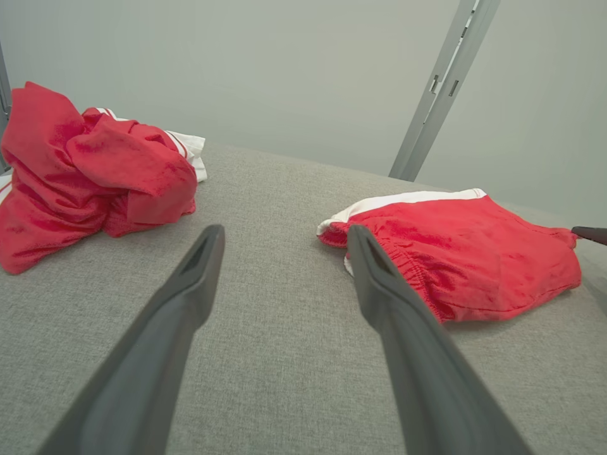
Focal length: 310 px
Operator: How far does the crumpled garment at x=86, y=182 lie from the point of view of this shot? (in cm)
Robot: 21.5 cm
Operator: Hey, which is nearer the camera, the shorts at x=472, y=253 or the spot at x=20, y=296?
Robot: the spot at x=20, y=296
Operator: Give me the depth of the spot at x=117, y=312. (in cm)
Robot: 19.9 cm
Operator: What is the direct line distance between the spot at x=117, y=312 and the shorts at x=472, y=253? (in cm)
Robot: 27.1 cm
